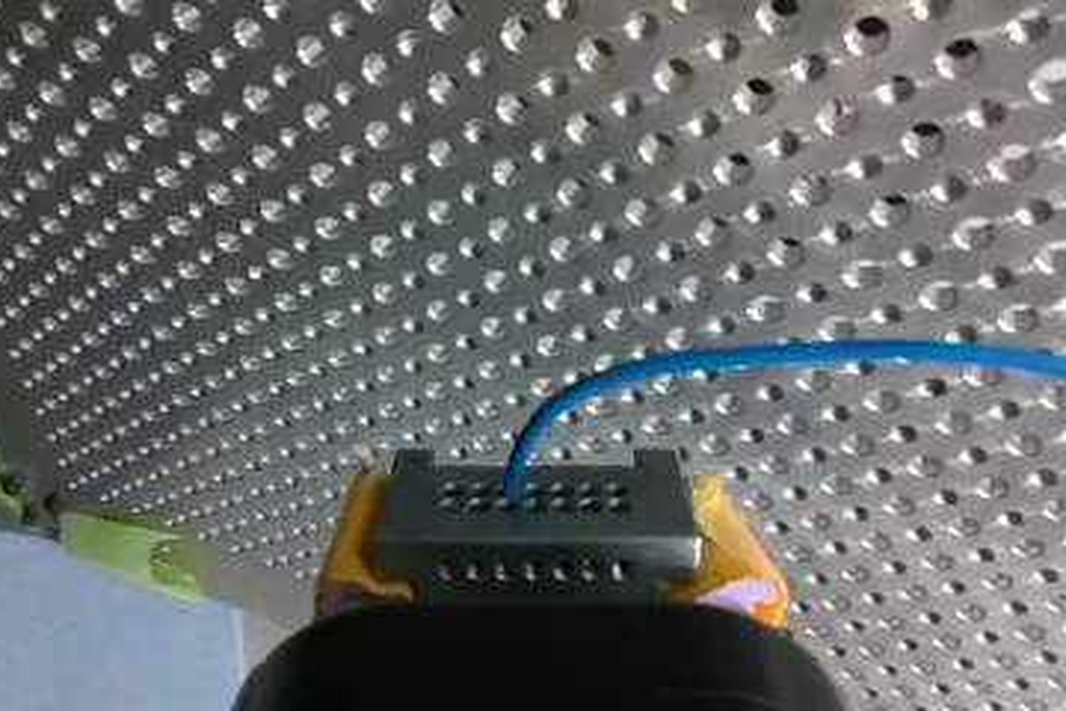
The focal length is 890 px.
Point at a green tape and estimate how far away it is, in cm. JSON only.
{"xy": [134, 549], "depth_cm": 49.0}
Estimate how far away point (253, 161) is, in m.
0.29
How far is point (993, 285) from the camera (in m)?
0.23
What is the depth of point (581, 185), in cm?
25.3
